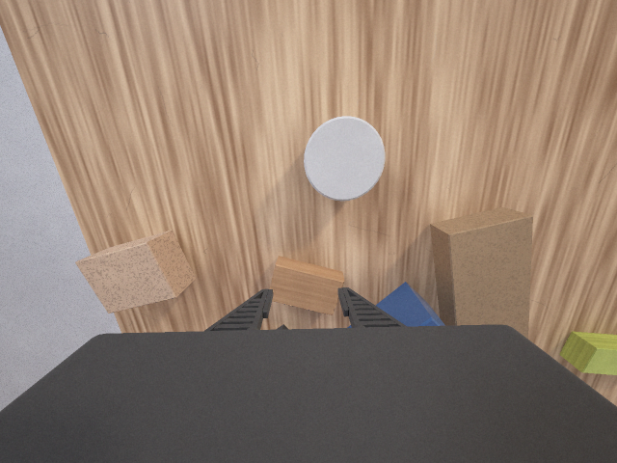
Does the camera see the cylinder at (344, 158) from a shorter distance than the block at (306, 285)? Reply YES or NO. YES.
If I'm looking through this camera, how far away is point (96, 329), in cm? Approximately 127.7 cm.
Estimate, in the real 3D scene, the distance from the box at (138, 272) to the block at (306, 285). [cm] Approximately 12.9 cm.
What's the camera depth reading for the box at (138, 272), in cm? Approximately 16.9 cm.
From the camera, how far is point (136, 73), in cm? Approximately 15.6 cm.
I want to know how far point (371, 58) is from the camera. [cm] Approximately 14.8 cm.
distance from the cylinder at (344, 158) to point (136, 73), in cm? Approximately 15.9 cm.
